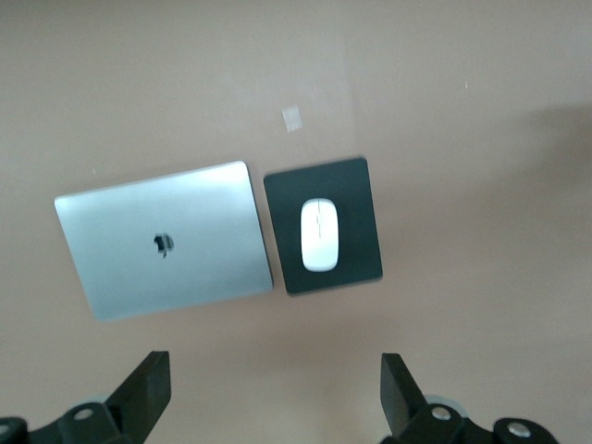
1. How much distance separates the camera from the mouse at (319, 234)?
56.6 centimeters.
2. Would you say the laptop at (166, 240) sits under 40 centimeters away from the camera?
Nope.
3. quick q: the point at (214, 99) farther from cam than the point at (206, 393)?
Nope.
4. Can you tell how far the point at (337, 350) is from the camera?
62.4 centimeters.
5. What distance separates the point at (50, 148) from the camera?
53.9 centimeters.
